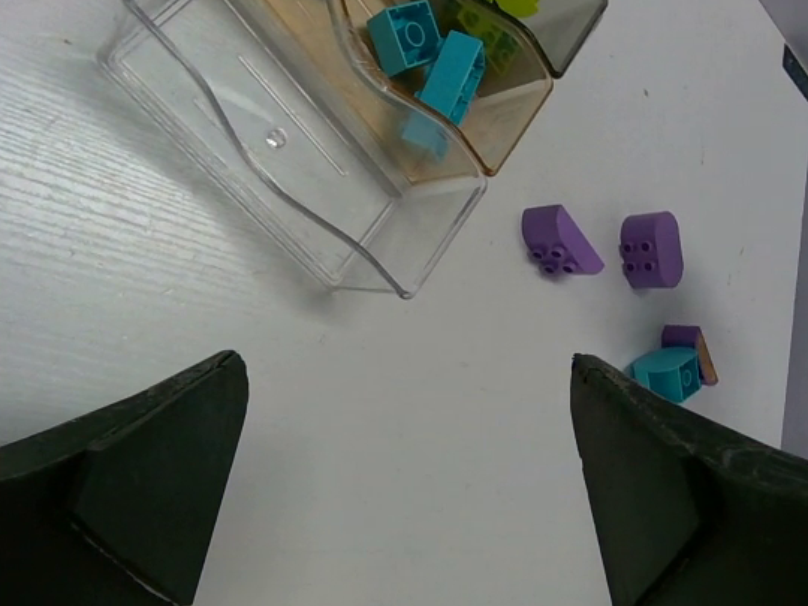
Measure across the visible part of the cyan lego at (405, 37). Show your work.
Real size ~ 3.2 cm
Edge pixels: (395, 7), (415, 66)
Size in the image = sqrt((415 - 395)**2 + (66 - 7)**2) = 62 px
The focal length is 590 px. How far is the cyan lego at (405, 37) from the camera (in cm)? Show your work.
Depth = focal length * real size / size in the image = 590 * 3.2 / 62 = 30.5 cm
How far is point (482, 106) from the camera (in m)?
0.356
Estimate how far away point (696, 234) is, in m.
0.571
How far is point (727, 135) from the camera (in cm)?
61.4
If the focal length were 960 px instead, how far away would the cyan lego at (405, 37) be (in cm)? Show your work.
Depth = focal length * real size / size in the image = 960 * 3.2 / 62 = 49.5 cm
